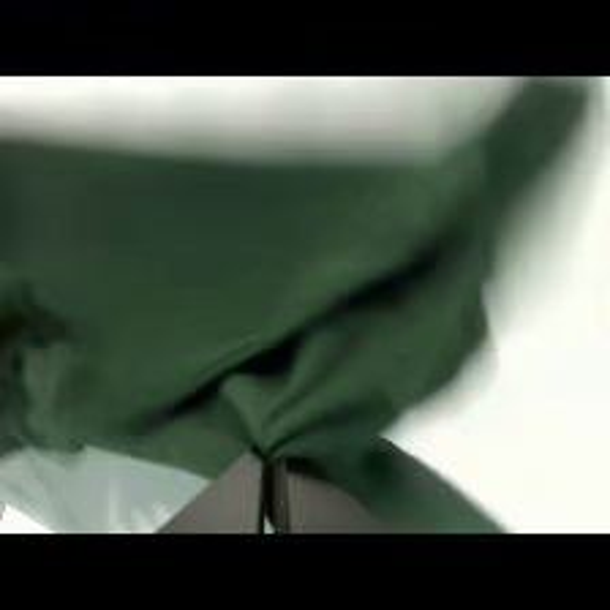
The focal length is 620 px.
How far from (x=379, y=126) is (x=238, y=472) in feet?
0.769

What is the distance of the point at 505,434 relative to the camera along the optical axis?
32.8cm

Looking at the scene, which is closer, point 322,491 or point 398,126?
point 322,491

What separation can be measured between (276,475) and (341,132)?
0.230 m

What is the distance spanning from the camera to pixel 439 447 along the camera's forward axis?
13.58 inches

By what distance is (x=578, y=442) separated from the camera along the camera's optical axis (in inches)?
12.29

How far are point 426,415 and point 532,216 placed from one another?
0.118 m

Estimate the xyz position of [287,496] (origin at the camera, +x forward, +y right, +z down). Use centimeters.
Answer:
(15.6, 0.6, 3.9)

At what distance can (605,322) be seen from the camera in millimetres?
300

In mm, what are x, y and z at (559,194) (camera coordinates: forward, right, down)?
(311, 146, -72)

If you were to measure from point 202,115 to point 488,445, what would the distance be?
252 millimetres

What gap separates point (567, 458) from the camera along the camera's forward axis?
0.315 metres

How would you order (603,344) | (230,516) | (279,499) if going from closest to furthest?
1. (230,516)
2. (279,499)
3. (603,344)

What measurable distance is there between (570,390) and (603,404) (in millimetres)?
15

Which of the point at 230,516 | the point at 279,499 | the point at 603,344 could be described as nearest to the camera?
the point at 230,516

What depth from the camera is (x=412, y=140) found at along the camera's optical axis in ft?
1.080

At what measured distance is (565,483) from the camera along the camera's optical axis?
317 millimetres

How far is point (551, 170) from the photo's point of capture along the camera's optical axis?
312 mm

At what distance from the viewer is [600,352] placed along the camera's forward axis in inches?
11.92

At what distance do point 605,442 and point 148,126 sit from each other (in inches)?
12.40

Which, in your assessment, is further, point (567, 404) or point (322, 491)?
point (567, 404)

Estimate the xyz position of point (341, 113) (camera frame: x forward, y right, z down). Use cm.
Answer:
(34.2, 4.2, -12.4)

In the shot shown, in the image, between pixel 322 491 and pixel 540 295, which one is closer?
pixel 322 491
